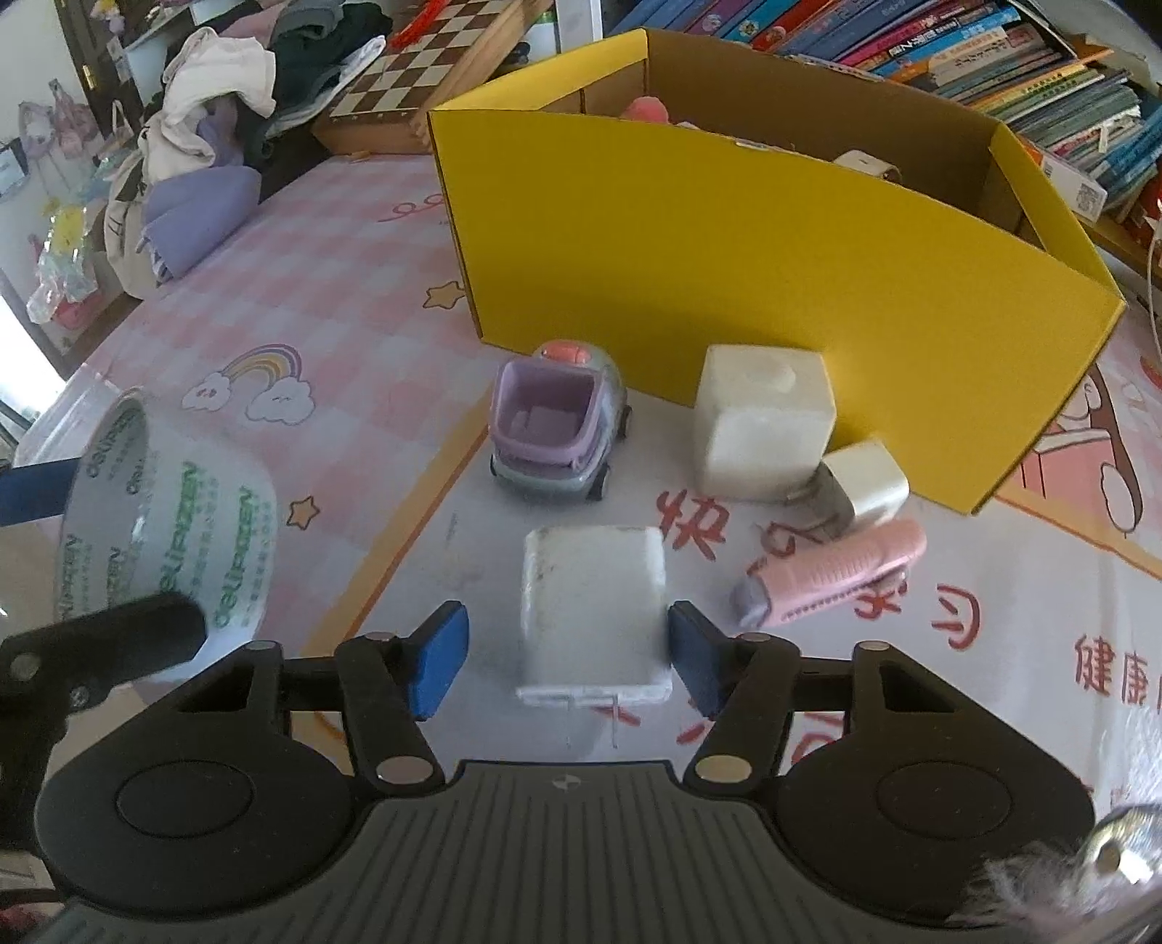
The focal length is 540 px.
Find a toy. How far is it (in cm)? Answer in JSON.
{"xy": [558, 417], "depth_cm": 17.8}
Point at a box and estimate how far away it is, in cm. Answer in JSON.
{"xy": [655, 244], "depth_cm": 16.2}
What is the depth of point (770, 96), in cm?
25.1
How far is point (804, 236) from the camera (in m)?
0.13
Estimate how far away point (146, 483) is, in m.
0.10
